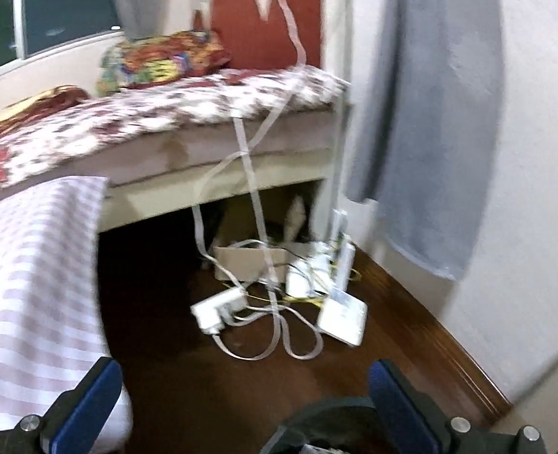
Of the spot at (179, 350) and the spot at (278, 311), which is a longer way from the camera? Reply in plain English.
Depth comparison of the spot at (179, 350) and the spot at (278, 311): the farther is the spot at (278, 311).
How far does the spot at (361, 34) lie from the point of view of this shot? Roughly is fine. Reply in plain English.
The camera is separated from the spot at (361, 34) by 0.64 m.
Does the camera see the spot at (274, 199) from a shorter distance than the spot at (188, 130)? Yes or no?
No
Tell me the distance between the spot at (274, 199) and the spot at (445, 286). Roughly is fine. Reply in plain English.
Straight-line distance, the spot at (274, 199) to the spot at (445, 286): 0.60 m.
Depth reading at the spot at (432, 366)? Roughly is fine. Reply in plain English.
Along the camera's viewing axis, the spot at (432, 366) is 0.61 m out.
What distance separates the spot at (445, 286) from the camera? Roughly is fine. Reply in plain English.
The distance between the lens and the spot at (445, 286) is 0.62 m.
